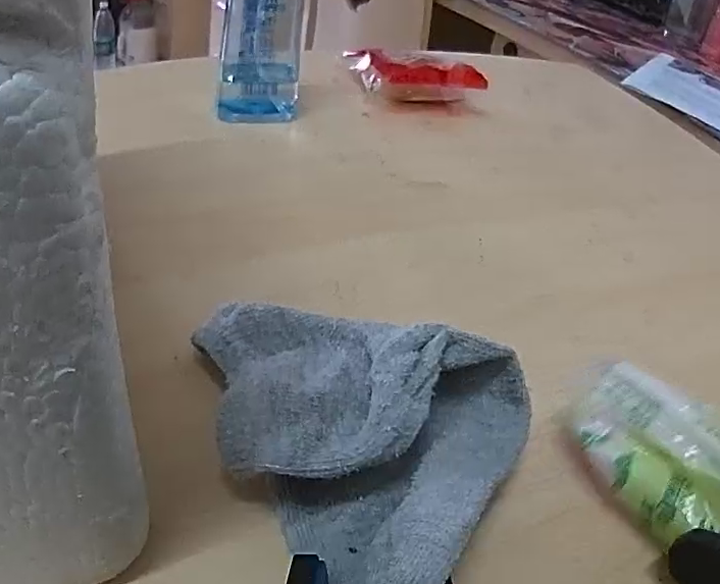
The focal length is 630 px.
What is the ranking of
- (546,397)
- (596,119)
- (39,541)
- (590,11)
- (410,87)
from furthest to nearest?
(590,11)
(596,119)
(410,87)
(546,397)
(39,541)

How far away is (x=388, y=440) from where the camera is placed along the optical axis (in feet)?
0.436

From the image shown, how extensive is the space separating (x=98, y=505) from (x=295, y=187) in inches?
7.17

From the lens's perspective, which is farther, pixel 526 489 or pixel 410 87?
pixel 410 87

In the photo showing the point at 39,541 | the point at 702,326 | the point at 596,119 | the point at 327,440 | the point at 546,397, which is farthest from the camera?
the point at 596,119

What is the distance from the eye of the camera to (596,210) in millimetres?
296

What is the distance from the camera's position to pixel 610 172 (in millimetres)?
341

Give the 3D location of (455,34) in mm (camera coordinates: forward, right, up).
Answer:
(835, 131, 371)

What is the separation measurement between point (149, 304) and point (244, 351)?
0.151 ft

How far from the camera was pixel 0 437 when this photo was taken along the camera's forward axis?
0.259 ft

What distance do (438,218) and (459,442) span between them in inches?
5.26

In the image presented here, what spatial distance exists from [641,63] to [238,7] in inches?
20.54

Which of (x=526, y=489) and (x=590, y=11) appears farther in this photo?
(x=590, y=11)

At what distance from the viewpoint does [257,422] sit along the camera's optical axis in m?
0.144

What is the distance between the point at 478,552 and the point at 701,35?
3.297 ft

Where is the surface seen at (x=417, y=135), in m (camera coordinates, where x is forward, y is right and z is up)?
(0.325, 0.030, 0.084)

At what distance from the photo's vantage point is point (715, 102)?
1.893ft

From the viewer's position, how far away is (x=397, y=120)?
33.8 cm

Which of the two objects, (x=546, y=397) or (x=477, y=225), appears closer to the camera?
(x=546, y=397)

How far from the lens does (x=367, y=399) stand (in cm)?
14.3

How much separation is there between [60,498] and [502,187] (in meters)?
0.248

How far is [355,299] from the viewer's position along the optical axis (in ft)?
0.684

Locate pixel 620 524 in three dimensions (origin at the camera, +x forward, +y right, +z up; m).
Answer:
(0.151, 0.071, -0.061)
